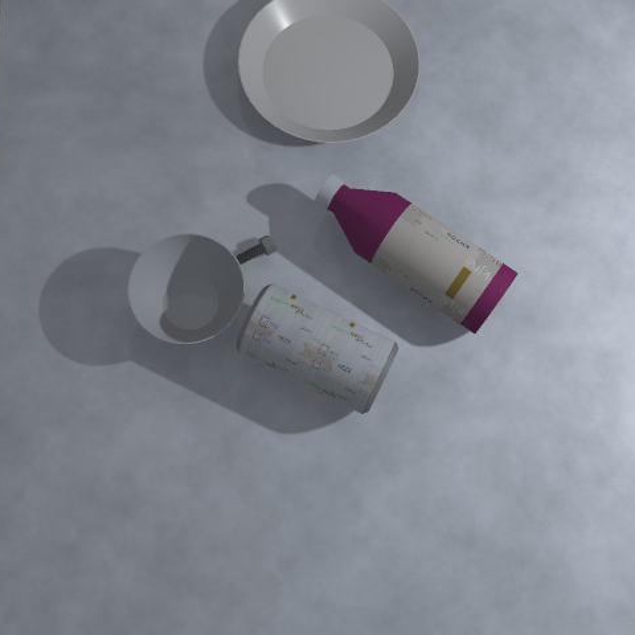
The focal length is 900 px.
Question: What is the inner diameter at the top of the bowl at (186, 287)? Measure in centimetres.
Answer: 9.6cm.

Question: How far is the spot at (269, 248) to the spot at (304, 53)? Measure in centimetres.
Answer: 20.7cm.

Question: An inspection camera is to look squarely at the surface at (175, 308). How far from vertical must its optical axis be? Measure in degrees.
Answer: 0 deg.

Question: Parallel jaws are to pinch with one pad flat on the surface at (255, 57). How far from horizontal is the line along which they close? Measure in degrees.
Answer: 51 deg.

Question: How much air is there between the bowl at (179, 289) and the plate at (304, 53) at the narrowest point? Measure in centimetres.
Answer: 13.1cm.

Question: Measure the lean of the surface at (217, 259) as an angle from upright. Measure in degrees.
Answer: 29 deg.

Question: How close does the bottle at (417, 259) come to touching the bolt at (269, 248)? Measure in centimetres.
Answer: 4.9cm.

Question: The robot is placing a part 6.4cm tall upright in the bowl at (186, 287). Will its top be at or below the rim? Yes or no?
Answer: No.

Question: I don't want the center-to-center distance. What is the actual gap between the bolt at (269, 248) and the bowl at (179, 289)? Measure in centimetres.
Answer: 1.4cm.

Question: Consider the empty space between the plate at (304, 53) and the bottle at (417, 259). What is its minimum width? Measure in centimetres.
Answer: 3.9cm.

